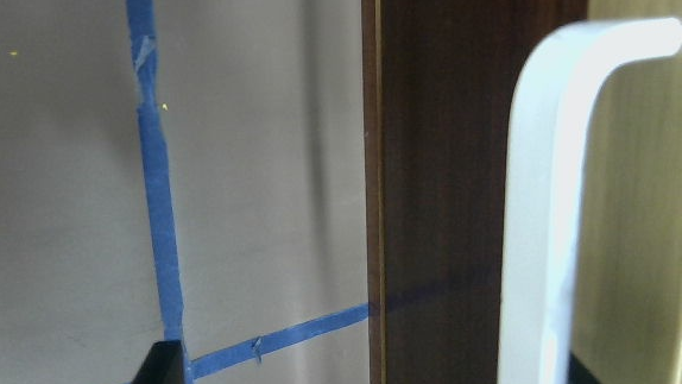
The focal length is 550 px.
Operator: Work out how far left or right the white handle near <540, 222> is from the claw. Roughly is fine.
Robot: The horizontal offset in the image from the tool tip to the white handle near <540, 222> is 42 mm to the right.
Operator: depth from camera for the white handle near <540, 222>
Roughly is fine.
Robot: The image puts the white handle near <540, 222> at a depth of 126 mm.
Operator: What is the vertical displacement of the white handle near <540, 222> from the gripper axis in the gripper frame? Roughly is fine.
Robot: The TCP, moving up or down in the tool frame to center on the white handle near <540, 222>, needs to go 45 mm up.
